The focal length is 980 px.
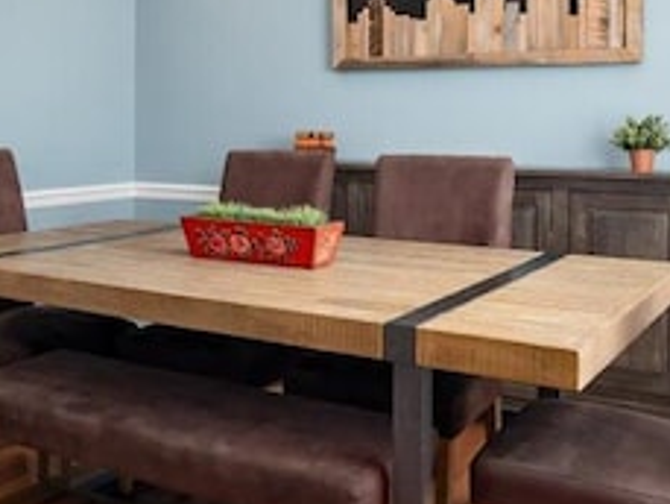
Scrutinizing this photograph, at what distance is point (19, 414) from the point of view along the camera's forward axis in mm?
2264

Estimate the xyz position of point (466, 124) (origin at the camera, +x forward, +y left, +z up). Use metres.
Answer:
(4.02, -0.52, 0.52)

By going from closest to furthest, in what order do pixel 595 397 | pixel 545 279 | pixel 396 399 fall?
pixel 396 399 < pixel 545 279 < pixel 595 397

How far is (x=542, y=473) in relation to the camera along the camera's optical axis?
2.04 meters

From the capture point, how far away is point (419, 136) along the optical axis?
413cm

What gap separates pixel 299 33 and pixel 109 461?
103 inches

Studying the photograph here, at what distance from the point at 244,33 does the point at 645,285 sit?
2.61 meters

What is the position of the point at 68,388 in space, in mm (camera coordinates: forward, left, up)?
(2308, 631, -319)

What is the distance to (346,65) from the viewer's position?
4188mm

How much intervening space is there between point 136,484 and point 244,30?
2253 mm

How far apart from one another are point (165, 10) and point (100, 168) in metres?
0.84

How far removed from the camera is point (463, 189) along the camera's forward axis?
10.2 ft

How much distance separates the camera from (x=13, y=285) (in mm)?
2286

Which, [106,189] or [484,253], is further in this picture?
[106,189]

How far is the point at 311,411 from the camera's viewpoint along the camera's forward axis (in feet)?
7.23

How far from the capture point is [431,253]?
9.01ft

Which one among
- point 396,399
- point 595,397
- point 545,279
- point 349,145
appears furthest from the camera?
point 349,145

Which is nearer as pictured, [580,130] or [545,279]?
[545,279]

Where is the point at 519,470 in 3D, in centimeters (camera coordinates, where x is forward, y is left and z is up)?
(206, -34, -41)

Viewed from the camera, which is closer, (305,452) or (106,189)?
(305,452)

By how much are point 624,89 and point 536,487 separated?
2.11 metres

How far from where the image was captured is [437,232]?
3132 mm

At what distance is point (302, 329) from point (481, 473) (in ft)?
1.55
